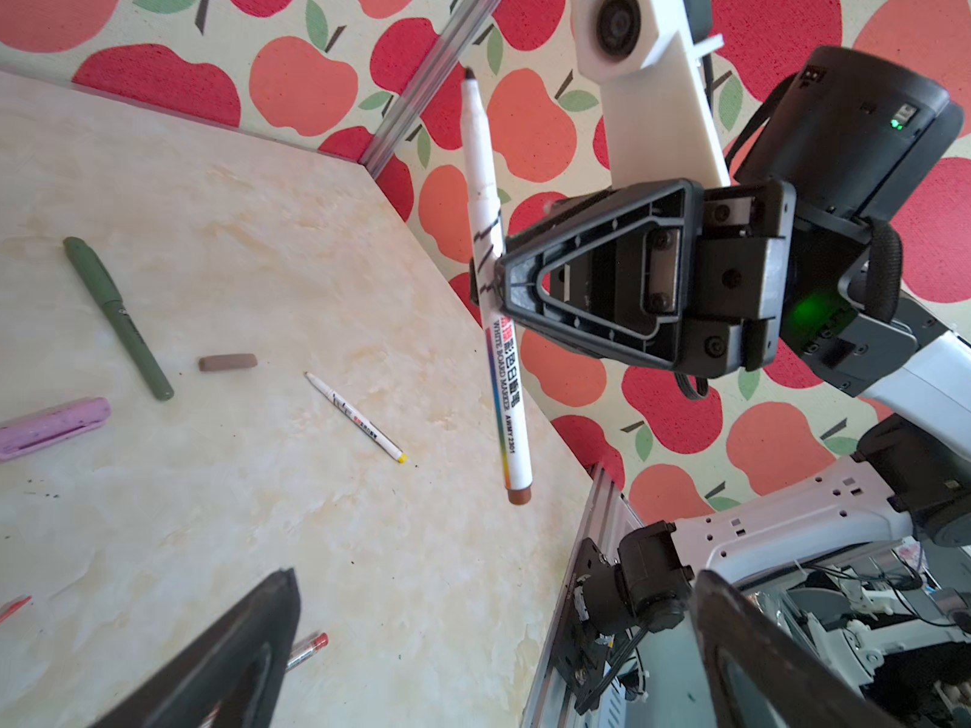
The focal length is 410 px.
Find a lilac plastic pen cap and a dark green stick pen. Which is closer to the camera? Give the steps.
Lilac plastic pen cap: at (39, 428), depth ≈ 23.6 cm
Dark green stick pen: at (118, 316), depth ≈ 30.4 cm
Comparison: 23.6 < 30.4
Answer: lilac plastic pen cap
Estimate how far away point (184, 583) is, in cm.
25.4
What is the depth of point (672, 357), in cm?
15.7
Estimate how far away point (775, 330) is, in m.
0.152
